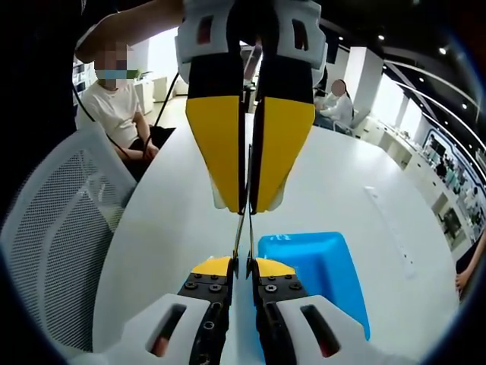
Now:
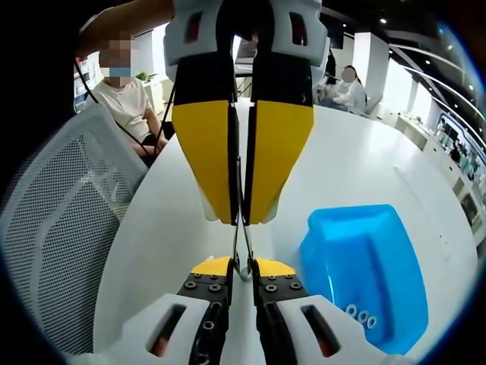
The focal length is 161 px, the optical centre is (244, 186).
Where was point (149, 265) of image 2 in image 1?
[139, 268]
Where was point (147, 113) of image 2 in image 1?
[137, 117]
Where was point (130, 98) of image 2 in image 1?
[122, 101]
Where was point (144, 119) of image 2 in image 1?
[133, 123]
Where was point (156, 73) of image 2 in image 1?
[149, 71]
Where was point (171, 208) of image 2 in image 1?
[157, 223]
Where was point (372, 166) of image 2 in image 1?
[341, 189]
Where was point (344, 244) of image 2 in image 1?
[296, 262]
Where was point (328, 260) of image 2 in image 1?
hidden
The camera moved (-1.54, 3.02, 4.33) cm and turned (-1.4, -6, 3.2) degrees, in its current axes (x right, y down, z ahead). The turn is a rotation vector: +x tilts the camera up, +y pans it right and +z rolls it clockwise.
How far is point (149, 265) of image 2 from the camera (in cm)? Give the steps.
Match in image 1: (139, 268)
Lens distortion: too large to triangulate
Depth by eye ~ 13.3 cm
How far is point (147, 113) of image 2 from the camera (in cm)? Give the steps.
Match in image 1: (137, 117)
Lens distortion: too large to triangulate
Depth by eye ~ 76.7 cm
